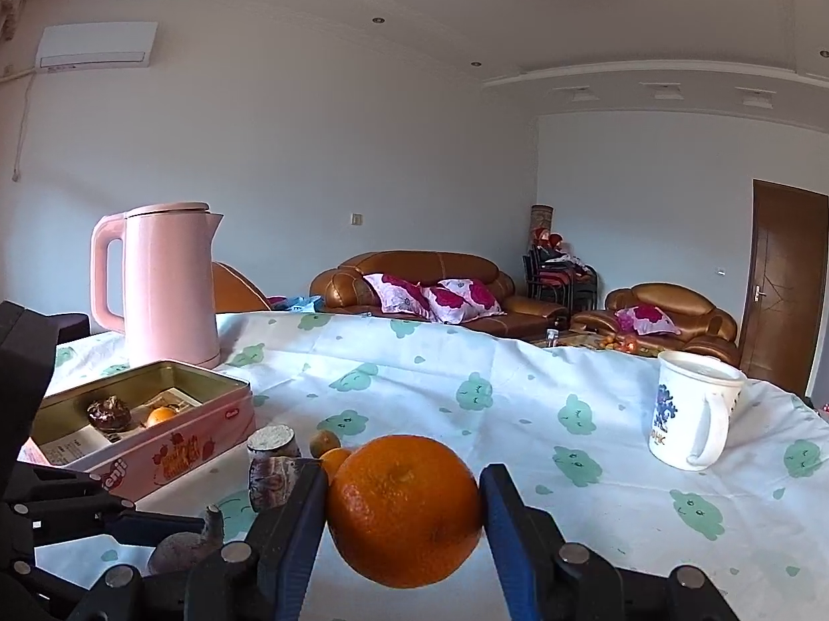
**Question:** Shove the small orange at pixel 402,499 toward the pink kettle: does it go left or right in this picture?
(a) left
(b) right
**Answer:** a

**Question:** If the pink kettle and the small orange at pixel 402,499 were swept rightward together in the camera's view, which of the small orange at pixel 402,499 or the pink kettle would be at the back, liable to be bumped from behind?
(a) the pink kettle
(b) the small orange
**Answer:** a

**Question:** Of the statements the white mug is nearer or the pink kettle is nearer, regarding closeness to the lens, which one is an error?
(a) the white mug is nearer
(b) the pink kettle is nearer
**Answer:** b

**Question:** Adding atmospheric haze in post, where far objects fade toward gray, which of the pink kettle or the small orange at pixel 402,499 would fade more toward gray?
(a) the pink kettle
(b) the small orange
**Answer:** a

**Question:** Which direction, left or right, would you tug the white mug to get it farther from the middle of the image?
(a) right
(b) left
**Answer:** a

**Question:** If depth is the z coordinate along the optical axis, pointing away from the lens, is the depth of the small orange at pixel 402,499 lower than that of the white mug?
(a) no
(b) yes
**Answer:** b

